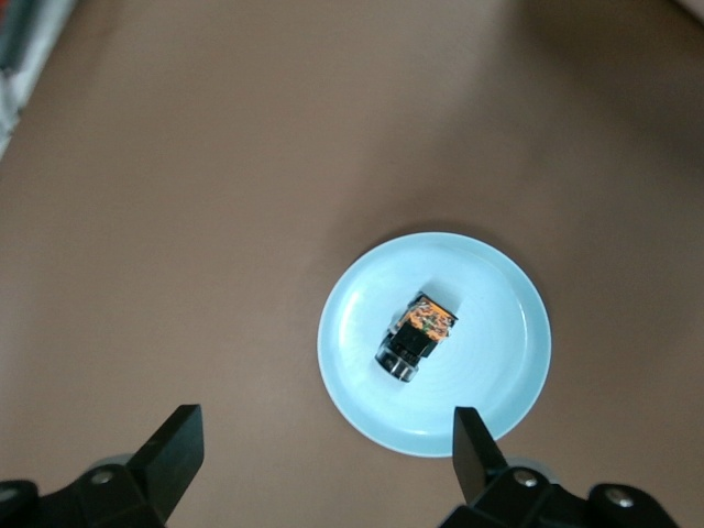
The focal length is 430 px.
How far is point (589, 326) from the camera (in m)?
0.350
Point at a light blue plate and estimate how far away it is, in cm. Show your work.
Location: (490, 367)
Edge pixels: (318, 344), (550, 344)
Span in pixels = 550 - 318 = 232 px
Real span: about 18.6 cm
Distance = focal length * real span / span in pixels = 430 * 18.6 / 232 = 34.5 cm
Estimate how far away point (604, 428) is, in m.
0.358
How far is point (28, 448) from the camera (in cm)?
40.1
